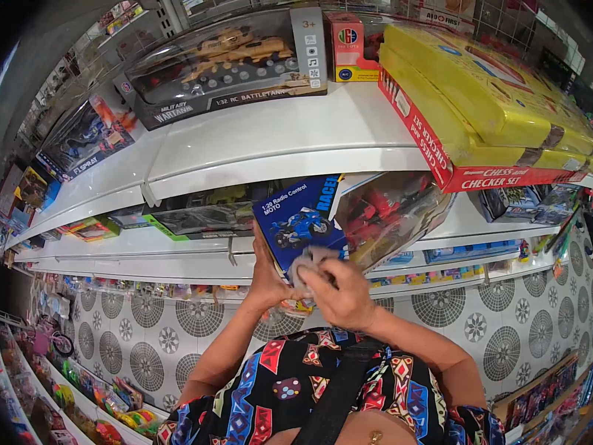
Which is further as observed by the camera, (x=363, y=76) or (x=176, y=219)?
(x=176, y=219)

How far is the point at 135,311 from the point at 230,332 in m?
1.614

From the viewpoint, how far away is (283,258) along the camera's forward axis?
1.015 ft

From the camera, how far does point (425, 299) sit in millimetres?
1136

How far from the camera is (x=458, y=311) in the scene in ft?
3.496

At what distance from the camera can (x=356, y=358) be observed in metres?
0.243

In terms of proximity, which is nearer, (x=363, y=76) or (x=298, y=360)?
(x=298, y=360)

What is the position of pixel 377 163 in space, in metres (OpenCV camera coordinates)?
(0.092, -0.069, 0.245)

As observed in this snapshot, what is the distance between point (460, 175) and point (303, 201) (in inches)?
9.11

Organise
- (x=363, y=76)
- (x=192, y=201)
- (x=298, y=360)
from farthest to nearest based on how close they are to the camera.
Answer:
(x=192, y=201), (x=363, y=76), (x=298, y=360)

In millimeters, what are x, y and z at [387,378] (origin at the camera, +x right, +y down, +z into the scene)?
(101, 173, 195)

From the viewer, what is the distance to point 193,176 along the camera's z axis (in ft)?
0.906

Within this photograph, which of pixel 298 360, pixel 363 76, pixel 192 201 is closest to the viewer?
pixel 298 360

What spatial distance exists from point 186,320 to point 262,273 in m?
1.258

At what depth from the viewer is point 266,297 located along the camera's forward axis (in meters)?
0.359

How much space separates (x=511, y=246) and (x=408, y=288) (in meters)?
0.607

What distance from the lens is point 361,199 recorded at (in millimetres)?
377

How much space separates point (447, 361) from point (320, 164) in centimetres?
34.9

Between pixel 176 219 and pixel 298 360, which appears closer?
pixel 298 360

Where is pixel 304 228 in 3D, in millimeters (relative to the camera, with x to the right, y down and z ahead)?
(11, 9, 324)

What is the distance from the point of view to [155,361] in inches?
46.41

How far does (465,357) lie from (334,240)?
0.301 meters

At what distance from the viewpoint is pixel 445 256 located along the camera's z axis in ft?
2.312
